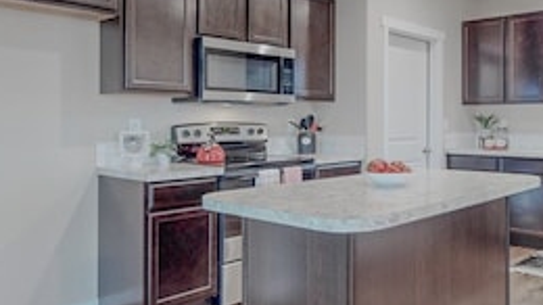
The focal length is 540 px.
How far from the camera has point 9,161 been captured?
3668mm

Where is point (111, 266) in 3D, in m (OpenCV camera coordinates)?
(-0.92, 0.70, 3.83)

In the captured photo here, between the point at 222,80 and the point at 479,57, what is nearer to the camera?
the point at 222,80

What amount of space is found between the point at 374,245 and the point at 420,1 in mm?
3779

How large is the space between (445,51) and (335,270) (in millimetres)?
4109

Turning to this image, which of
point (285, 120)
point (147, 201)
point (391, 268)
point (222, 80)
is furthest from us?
point (285, 120)

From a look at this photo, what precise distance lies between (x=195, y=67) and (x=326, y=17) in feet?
4.61

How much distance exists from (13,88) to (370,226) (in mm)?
2671

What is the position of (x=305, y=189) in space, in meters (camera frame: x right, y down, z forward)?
(0.17, 0.16, 2.51)

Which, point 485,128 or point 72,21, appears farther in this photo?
point 485,128

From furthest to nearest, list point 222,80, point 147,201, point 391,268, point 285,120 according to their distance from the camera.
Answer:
point 285,120, point 222,80, point 147,201, point 391,268

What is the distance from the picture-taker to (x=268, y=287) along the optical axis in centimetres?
231

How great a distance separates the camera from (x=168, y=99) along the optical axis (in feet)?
13.8

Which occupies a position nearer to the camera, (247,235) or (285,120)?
(247,235)

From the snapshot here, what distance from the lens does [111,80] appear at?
12.6 ft

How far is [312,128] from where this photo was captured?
16.0 feet

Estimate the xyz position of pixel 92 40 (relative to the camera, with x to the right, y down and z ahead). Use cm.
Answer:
(-108, -73, 389)

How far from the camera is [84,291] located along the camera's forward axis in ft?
12.9

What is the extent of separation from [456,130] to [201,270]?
3.24m

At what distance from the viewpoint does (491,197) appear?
2.23 m

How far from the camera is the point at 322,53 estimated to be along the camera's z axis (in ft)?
15.6

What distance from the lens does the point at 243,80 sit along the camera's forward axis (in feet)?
13.9

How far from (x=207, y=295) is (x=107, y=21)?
187 cm
